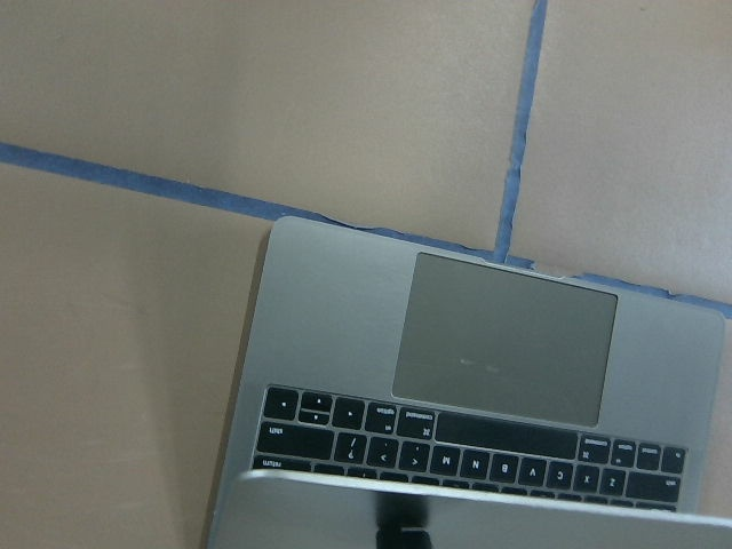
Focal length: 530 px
Given point (617, 490) and point (141, 136), return the one closer to the camera. Use a full sentence. Of point (617, 490) and point (141, 136), the lower depth value goes to point (141, 136).
I'd like the distance from the camera to point (412, 342). Use a full sentence. The scene depth at point (412, 342) is 309mm.
What's the camera's distance to point (267, 428)? Use a full sentence. Point (267, 428) lies at roughly 290mm from the camera.
Say the depth of point (364, 136). Use a full sentence. The estimated depth of point (364, 136) from the camera is 313mm.
If I'm looking through this camera, how far away is point (47, 26)? Use a full sentence. The depth of point (47, 26) is 277mm.
At what distance from the camera does point (438, 284) appear? Use a full sentence. Point (438, 284) sits 313mm from the camera.
